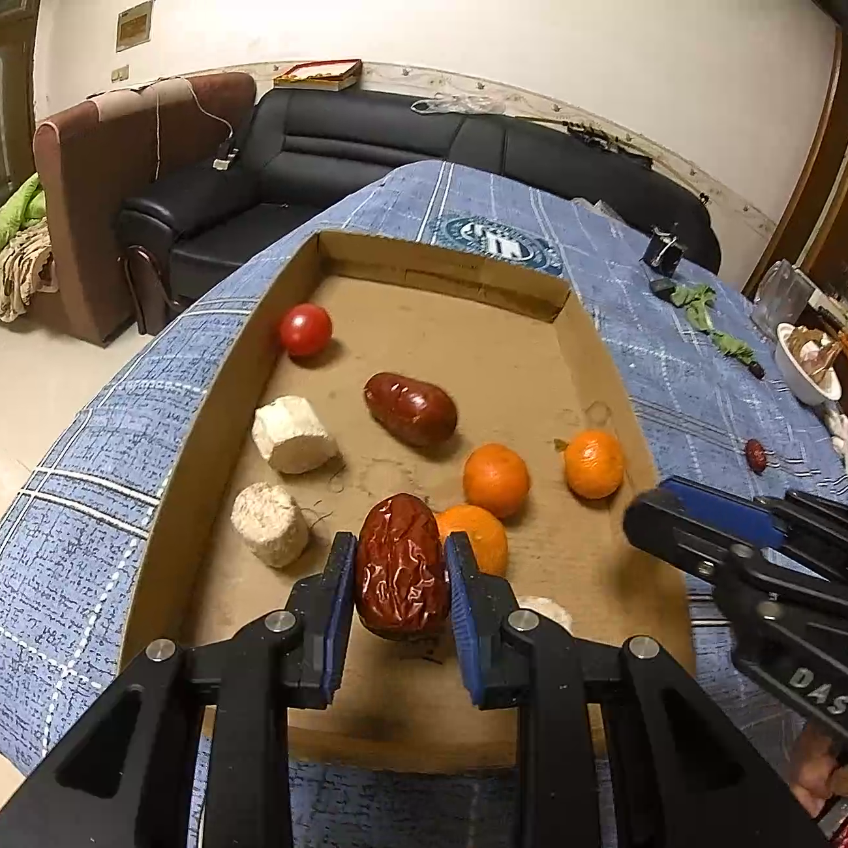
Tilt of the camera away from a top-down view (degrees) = 43 deg
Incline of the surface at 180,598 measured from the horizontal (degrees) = 76 deg
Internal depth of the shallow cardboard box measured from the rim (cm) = 3 cm
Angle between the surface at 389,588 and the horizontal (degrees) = 24 deg
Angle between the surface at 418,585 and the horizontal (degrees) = 7 deg
